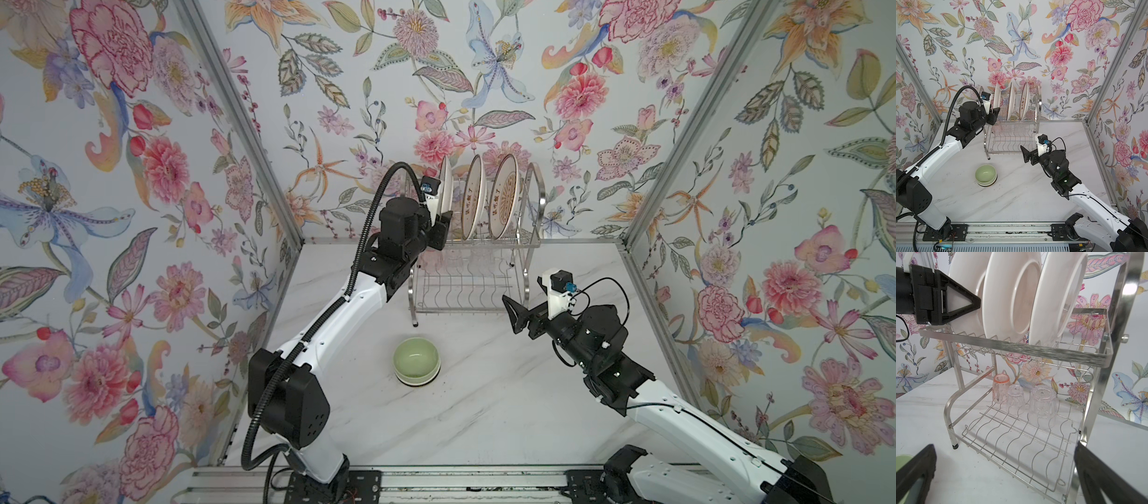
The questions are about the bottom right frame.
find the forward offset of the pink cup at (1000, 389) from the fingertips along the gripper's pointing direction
Approximately 0.336 m.
